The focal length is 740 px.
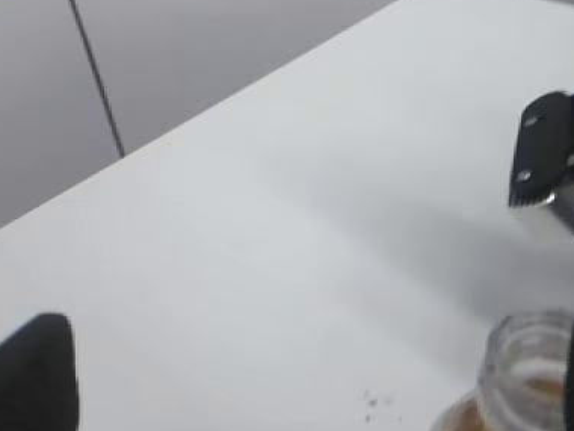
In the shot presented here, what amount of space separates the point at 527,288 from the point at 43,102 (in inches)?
15.14

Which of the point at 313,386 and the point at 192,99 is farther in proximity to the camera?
the point at 192,99

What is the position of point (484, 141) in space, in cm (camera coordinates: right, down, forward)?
(14.1, -5.3, 52.5)

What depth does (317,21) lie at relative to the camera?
29.58 inches

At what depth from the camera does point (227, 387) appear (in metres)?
0.385

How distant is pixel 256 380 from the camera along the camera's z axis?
0.386 metres

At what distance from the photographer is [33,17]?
1.782 ft

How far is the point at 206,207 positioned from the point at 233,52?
0.235 m

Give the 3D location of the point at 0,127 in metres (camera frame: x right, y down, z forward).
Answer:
(-0.215, -0.067, 0.565)

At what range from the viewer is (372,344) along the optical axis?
1.294ft

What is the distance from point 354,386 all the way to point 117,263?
0.177 metres

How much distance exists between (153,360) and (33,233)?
15.3 centimetres

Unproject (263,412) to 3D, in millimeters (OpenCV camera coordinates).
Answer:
(-11, 95, 371)

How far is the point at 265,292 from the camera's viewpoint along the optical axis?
43.4cm

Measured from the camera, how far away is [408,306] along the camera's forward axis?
0.412 meters

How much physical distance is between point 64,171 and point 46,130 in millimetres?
41

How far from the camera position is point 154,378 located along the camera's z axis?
395mm

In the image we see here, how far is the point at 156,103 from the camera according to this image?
0.650m

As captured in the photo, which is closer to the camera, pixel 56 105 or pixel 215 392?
pixel 215 392

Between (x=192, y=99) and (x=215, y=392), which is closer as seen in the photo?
(x=215, y=392)

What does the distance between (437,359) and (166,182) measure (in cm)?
24.1
